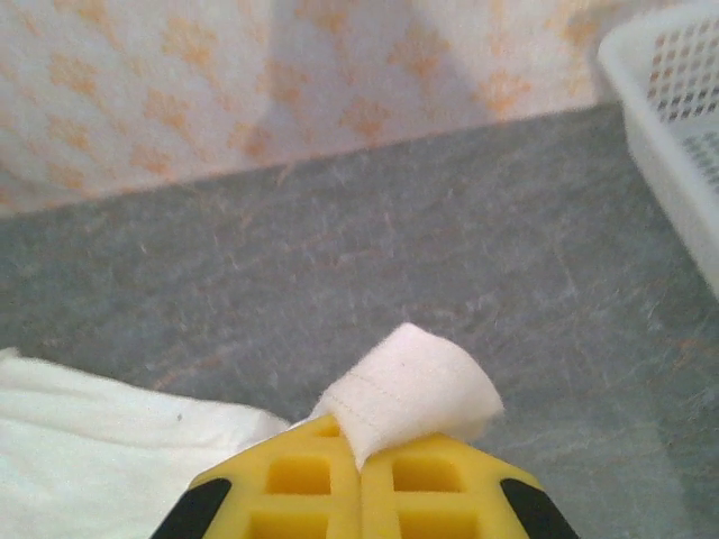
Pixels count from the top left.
Checking: how far is the surface at (630, 138) from my camera right now? (Unit: meters) Use a full sentence.
=> Looking through the camera, the surface at (630, 138) is about 0.375 meters away.
please estimate depth for the surface at (56, 377)
(Unit: meters) Use a full sentence.
=> The distance from the camera to the surface at (56, 377) is 0.430 meters.
camera to the surface at (331, 448) longer than camera to the surface at (70, 166)?
=> No.
How far do you reckon the surface at (46, 266) is from the surface at (630, 138)? (Unit: meters) Use a full sentence.
=> The Euclidean distance from the surface at (46, 266) to the surface at (630, 138) measures 0.673 meters.
Now determine: the surface at (46, 266) or the surface at (469, 103), which is farther from the camera? Use a full sentence.
=> Between the surface at (46, 266) and the surface at (469, 103), the greater distance from the camera belongs to the surface at (46, 266).
